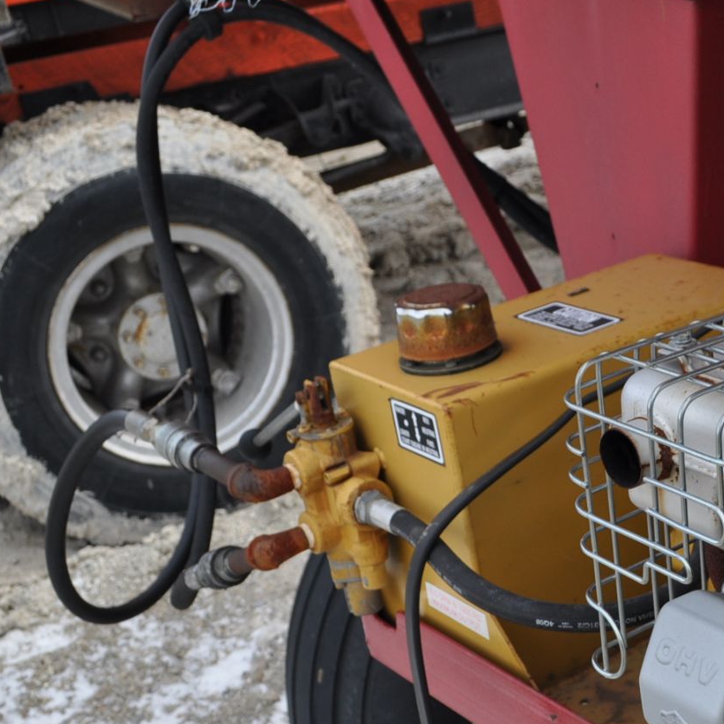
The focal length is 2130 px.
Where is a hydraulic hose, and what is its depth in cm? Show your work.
Position in the image: (186, 347)
Edges: (121, 621), (181, 3)
Apparent size = √((181 - 121)² + (621 - 3)²) = 621 px
True size ≈ 42.9 cm
Distance = focal length × true size / apparent size = 2130 × 42.9 / 621 = 147.1 cm
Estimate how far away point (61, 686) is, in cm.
197.4
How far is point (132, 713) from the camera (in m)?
1.92
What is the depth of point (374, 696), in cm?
150.6
